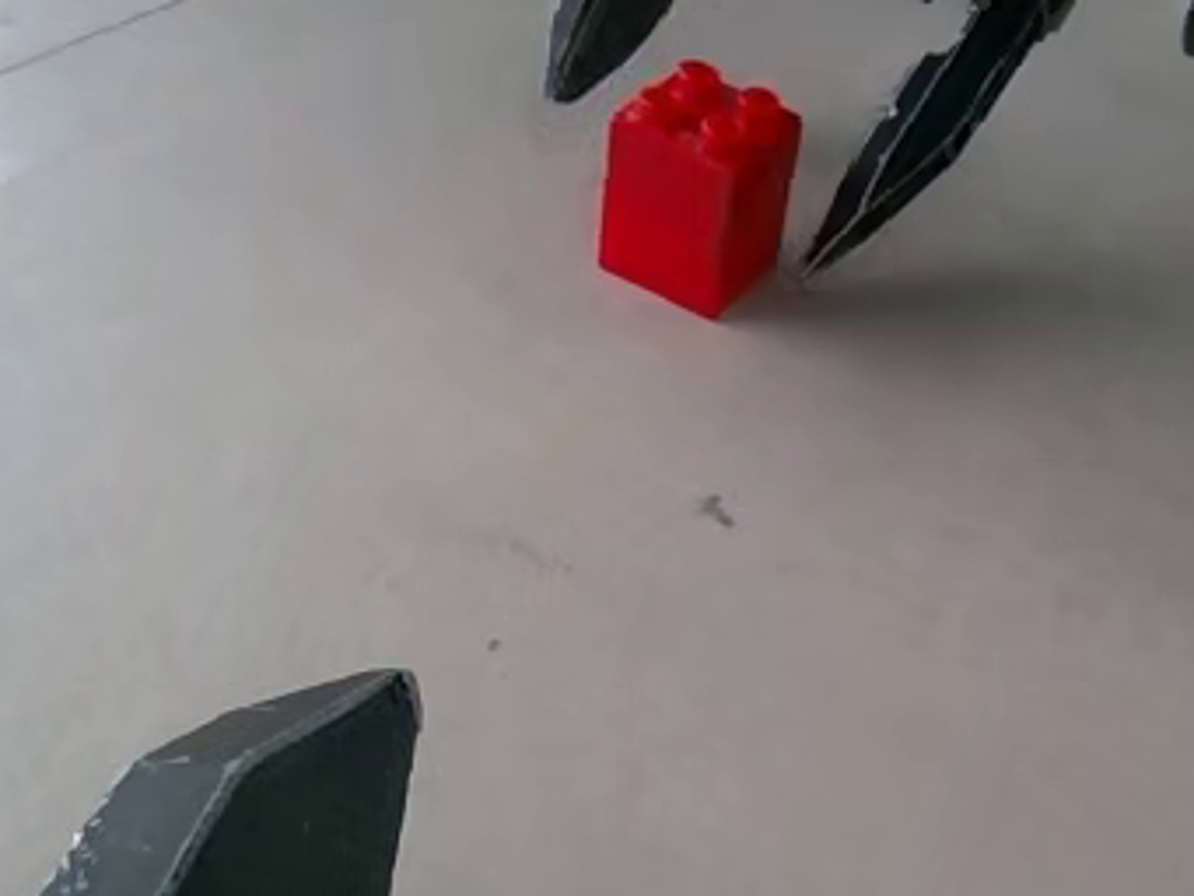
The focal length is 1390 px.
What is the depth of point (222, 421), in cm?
25.7
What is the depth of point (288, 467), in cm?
25.1
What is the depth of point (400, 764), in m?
0.097
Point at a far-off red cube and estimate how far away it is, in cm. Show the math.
Pixel: (702, 155)
Opposite edges: (673, 298), (718, 75)
Apparent size = √((718 − 673)² + (298 − 75)²) = 227 px
Actual size ≈ 4.6 cm
Distance from the camera = focal length × actual size / apparent size = 1390 × 4.6 / 227 = 28.2 cm
